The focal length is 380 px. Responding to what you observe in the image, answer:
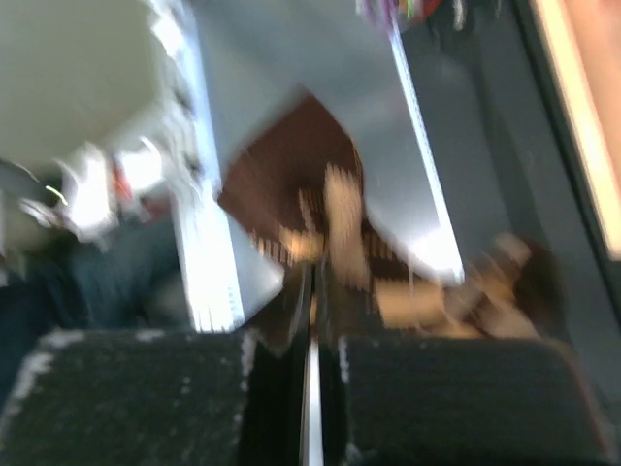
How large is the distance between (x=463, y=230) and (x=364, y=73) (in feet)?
0.719

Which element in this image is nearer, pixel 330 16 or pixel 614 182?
pixel 614 182

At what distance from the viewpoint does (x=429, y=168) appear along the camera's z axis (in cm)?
41.9

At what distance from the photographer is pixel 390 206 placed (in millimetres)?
435

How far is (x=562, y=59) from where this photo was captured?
336 mm

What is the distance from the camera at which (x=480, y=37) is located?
39.9 centimetres

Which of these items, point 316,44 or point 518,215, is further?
point 316,44

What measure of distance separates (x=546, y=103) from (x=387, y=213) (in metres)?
0.186

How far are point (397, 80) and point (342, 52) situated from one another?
0.084 meters

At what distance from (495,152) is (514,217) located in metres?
0.069

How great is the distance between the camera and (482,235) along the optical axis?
385mm

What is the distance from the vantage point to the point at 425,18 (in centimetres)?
43.1

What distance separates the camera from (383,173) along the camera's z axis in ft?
1.459

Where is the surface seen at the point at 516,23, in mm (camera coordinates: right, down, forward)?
(210, -161, 380)

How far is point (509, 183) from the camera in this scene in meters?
0.376

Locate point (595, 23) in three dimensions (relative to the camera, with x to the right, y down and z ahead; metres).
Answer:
(0.247, -0.135, 0.326)

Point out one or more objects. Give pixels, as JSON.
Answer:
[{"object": "sock", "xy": [335, 218]}]
